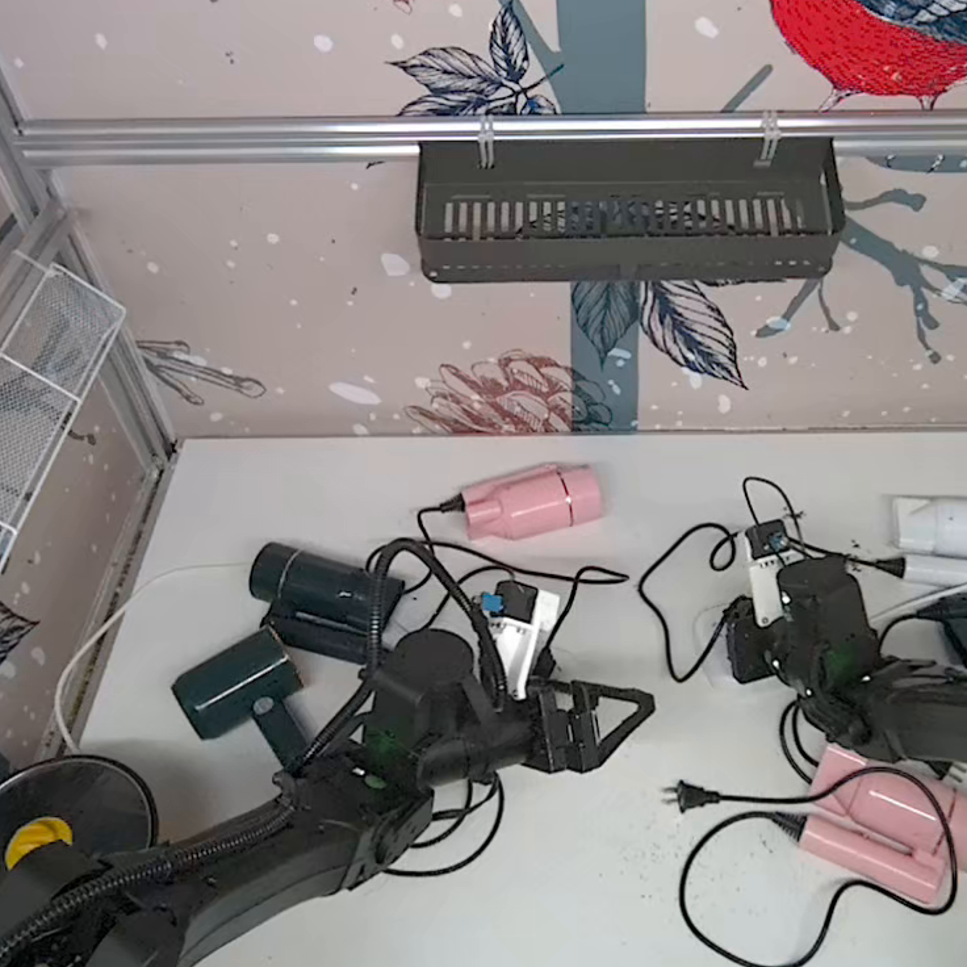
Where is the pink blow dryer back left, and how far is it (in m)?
(523, 505), 1.088 m
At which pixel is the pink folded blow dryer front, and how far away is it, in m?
(898, 832), 0.862 m
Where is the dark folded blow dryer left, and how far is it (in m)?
(334, 608), 1.012 m
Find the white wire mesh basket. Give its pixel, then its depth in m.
(51, 338), 1.051 m
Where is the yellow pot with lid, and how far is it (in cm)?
(28, 834), 75.5 cm
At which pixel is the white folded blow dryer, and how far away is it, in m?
(946, 540), 1.064 m
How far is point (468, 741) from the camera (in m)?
0.712
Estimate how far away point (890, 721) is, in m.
0.692
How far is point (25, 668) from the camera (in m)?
0.996
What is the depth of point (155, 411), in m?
1.228
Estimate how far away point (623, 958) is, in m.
0.836
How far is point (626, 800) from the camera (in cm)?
92.1
